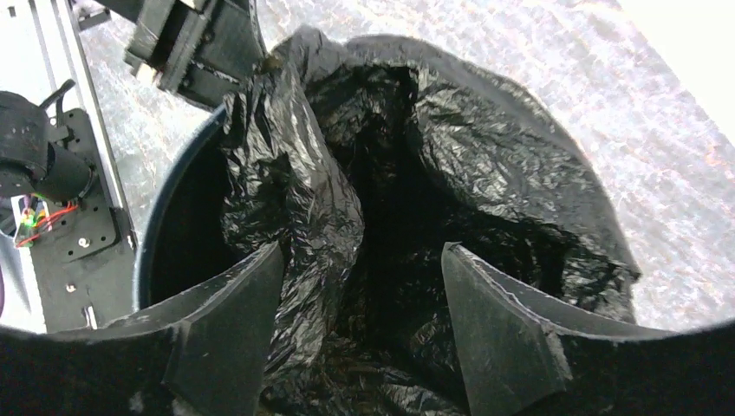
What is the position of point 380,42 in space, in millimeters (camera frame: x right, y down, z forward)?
(7, -82, 184)

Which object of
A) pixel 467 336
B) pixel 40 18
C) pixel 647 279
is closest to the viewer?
pixel 467 336

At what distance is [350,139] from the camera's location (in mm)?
191

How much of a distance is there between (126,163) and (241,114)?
1.266 feet

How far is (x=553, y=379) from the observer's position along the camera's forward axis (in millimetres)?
62

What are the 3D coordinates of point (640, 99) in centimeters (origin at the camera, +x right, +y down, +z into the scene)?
(34.5, -13.8, 46.6)

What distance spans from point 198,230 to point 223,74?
0.096 meters

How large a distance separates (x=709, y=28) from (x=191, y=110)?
25.53 inches

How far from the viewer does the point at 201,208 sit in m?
0.199

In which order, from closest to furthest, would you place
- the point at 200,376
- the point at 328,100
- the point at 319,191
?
1. the point at 200,376
2. the point at 319,191
3. the point at 328,100

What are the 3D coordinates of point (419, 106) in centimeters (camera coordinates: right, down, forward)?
(2.5, -4.8, 17.6)

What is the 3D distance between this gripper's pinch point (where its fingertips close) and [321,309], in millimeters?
29

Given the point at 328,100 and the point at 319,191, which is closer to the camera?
the point at 319,191

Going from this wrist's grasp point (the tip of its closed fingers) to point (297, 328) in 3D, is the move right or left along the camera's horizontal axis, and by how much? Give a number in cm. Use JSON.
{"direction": "left", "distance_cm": 2.5}

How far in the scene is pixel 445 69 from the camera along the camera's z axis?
0.174m

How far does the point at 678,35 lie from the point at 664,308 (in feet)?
1.144

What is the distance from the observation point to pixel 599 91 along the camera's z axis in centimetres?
47.1

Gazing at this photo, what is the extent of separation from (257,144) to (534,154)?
0.397 feet

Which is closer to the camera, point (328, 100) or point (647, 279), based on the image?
point (328, 100)

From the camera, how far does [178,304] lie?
0.086 metres

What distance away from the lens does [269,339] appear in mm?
127

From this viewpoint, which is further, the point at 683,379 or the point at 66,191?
the point at 66,191

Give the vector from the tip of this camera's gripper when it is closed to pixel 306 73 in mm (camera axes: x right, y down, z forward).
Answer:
(-23, -74, 8)

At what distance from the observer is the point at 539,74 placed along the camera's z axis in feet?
1.579

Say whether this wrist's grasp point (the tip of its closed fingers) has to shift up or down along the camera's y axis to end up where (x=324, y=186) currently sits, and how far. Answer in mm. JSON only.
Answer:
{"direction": "up", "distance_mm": 25}

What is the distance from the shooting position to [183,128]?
1.584 feet

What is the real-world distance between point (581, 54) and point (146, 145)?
0.578 meters
